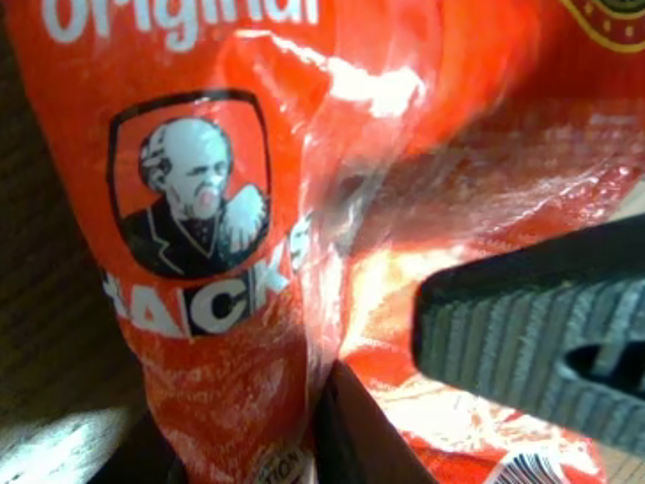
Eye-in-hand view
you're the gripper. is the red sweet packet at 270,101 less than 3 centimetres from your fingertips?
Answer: No.
